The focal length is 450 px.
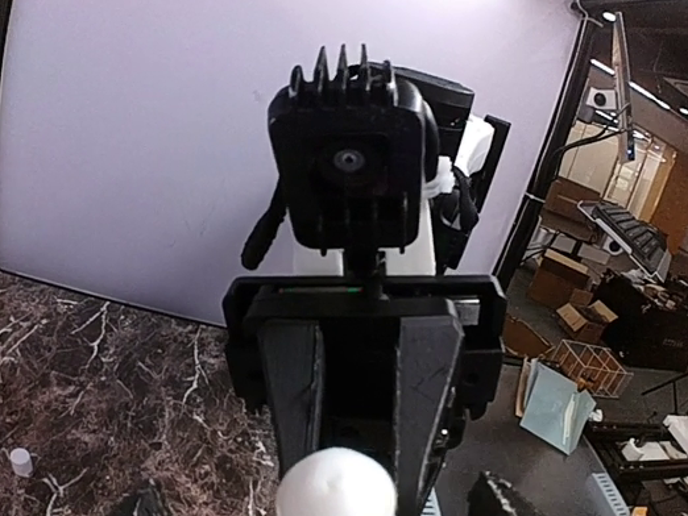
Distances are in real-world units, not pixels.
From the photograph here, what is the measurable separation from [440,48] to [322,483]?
2.391ft

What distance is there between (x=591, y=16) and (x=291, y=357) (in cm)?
81.6

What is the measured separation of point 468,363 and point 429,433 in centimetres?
4.8

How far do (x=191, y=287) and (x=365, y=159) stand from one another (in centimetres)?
75.7

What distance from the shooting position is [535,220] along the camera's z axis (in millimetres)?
788

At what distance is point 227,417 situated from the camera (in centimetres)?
57.5

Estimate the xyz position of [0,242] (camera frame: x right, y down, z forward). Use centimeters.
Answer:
(-70.0, -3.3, 73.9)

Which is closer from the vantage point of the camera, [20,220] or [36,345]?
[36,345]

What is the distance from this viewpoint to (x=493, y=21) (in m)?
0.657

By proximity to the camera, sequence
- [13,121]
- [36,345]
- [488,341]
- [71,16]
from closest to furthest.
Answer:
[488,341] < [36,345] < [71,16] < [13,121]

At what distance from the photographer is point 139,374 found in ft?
1.932

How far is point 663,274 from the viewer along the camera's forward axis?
63.2 cm

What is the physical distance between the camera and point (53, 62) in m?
0.619

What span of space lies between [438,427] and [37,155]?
0.847 metres

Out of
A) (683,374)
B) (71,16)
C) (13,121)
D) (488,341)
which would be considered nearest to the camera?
(488,341)

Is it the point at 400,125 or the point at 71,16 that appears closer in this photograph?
the point at 400,125

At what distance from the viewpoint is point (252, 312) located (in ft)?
0.485

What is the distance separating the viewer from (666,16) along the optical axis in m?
0.461

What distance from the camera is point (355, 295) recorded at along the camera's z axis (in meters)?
0.152

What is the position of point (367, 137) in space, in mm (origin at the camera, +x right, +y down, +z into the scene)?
(6, -28, 104)

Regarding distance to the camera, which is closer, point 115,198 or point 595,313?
point 115,198

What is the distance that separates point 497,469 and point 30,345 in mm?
730

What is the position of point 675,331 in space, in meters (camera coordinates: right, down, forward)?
(2.696, 0.575, 2.965)
